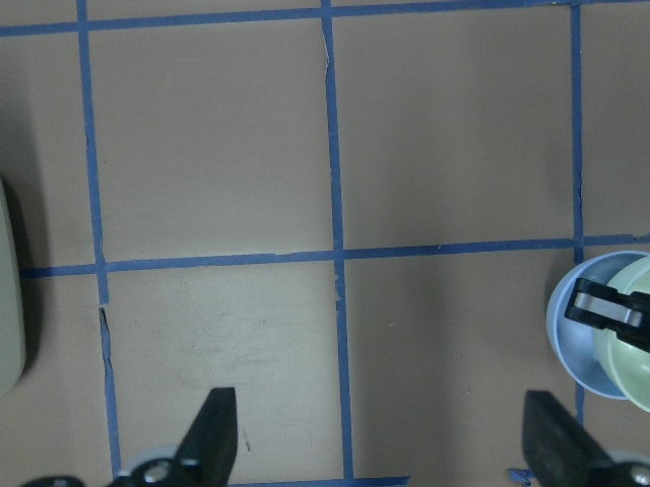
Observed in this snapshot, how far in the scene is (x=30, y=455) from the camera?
52.3cm

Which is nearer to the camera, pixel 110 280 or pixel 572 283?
pixel 572 283

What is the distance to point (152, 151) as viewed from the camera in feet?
1.523

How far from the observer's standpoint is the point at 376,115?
456mm

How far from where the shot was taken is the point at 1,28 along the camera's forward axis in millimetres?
448

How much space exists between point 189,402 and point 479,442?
315 millimetres

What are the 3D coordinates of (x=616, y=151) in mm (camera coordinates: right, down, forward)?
(275, -89, 458)

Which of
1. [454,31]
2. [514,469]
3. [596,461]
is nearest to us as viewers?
[596,461]

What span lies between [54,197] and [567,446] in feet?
1.638

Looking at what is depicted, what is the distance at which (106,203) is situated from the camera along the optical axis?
473mm

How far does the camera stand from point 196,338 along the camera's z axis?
494 mm

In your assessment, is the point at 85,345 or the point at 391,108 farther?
the point at 85,345

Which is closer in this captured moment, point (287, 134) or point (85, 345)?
point (287, 134)

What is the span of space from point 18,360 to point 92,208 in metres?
0.164

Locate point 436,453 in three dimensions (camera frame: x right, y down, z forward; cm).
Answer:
(11.2, 22.7, 51.4)

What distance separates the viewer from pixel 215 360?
49.7 cm

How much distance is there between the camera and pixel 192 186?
469 millimetres

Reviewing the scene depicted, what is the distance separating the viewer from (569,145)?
18.01 inches

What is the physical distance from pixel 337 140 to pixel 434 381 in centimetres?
26.9

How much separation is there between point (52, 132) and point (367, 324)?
0.365 meters

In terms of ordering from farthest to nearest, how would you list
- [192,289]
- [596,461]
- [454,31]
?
[192,289], [454,31], [596,461]

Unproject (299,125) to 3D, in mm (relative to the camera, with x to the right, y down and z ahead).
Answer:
(-33, -114, 458)

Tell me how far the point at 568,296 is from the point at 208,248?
13.99 inches
